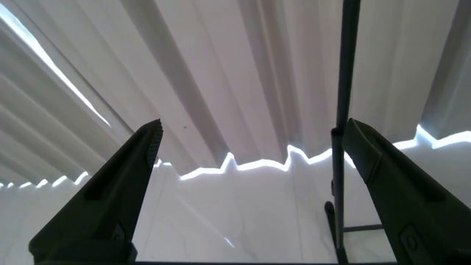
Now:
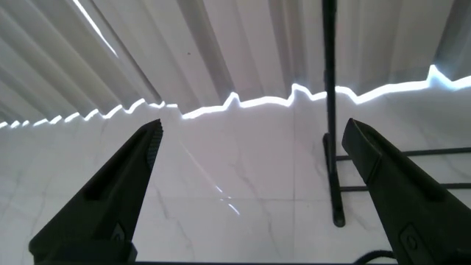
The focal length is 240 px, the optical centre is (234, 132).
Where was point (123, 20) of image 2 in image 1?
[115, 101]
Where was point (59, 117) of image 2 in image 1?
[45, 181]
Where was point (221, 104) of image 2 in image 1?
[219, 167]
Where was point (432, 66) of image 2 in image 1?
[419, 126]
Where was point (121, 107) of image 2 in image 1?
hidden
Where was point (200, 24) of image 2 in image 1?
[195, 102]
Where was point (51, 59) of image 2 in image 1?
[37, 133]
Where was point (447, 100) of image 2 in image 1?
[436, 161]
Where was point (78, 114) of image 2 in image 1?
[66, 178]
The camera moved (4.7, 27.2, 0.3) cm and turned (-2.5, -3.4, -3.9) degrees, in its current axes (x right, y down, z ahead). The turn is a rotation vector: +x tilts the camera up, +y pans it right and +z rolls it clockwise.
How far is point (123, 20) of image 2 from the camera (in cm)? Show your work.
Same point in image 1: (115, 101)
Lens distortion: small
With the camera's turn undone = (115, 101) rotated by (2.5, 3.4, 3.9) degrees = (134, 84)
Parallax in y = 84 - 20 = 64 px
Pixels from centre = 84 - 132 = -48 px
Depth = (focal length * move down - pixels from centre * move ahead) / parallax = (240 * 27.2 - (-48) * 0.3) / 64 = (6528 - (-14.4)) / 64 = 6542.4 / 64 = 102.2 cm
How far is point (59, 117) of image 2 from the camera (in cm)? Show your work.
Same point in image 1: (45, 181)
Lens distortion: small
With the camera's turn undone = (45, 181) rotated by (2.5, 3.4, 3.9) degrees = (66, 157)
Parallax in y = 157 - 117 = 40 px
Pixels from centre = 157 - 132 = 25 px
Depth = (focal length * move down - pixels from centre * move ahead) / parallax = (240 * 27.2 - 25 * 0.3) / 40 = (6528 - 7.5) / 40 = 6520.5 / 40 = 163.0 cm
